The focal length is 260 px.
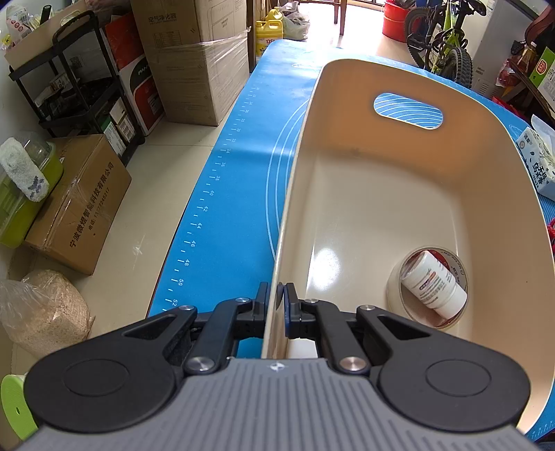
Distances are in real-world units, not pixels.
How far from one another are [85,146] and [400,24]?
2133 mm

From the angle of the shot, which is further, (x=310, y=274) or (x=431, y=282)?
(x=310, y=274)

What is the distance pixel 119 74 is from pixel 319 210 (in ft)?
2.819

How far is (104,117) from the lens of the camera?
673 millimetres

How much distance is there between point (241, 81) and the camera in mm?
998

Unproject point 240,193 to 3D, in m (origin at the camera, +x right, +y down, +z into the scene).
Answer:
(-0.038, -0.034, 0.262)

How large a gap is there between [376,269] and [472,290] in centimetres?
11.0

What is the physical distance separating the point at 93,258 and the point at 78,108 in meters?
0.489

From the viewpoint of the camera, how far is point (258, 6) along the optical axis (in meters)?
1.009

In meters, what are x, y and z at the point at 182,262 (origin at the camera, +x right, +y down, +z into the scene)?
(-0.087, 0.033, 0.227)

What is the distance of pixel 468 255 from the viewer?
0.717 feet

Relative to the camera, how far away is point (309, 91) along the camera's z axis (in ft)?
1.144

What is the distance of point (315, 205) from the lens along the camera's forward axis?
249 millimetres

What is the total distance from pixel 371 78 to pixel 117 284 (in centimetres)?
78.5

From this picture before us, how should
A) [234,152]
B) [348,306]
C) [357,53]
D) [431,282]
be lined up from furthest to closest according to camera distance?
1. [357,53]
2. [234,152]
3. [348,306]
4. [431,282]

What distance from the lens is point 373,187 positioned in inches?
10.28

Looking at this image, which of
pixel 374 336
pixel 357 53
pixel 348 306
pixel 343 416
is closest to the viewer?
pixel 343 416

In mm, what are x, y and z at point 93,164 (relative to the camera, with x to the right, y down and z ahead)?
(-543, -182, 606)

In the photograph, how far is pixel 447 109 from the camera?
20.6 centimetres

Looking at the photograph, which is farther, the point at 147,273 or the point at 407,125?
the point at 147,273

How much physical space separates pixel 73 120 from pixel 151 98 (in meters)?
0.344

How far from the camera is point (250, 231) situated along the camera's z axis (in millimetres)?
243
